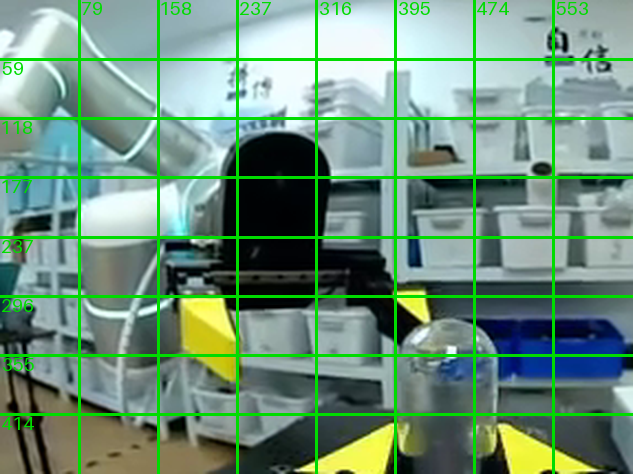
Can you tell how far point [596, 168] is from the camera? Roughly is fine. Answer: 1.5 meters from the camera.
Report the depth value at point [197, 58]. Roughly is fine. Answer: It's about 3.3 meters away.
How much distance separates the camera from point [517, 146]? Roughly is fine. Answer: Depth: 1.8 meters.
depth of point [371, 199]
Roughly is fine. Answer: Its depth is about 2.4 meters.
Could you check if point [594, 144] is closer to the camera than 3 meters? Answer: yes
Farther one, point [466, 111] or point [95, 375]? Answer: point [95, 375]
